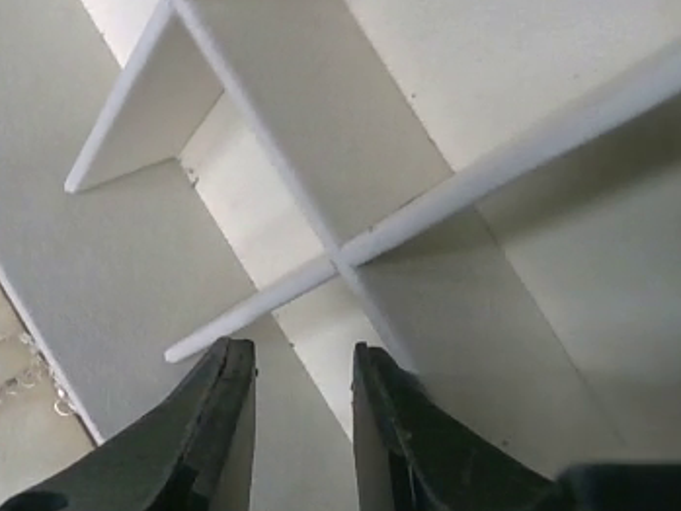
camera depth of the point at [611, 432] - 0.14 metres
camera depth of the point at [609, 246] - 0.13 metres
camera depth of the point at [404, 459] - 0.09 metres
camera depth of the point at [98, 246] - 0.19 metres
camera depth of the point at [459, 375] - 0.13 metres
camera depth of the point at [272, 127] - 0.13 metres
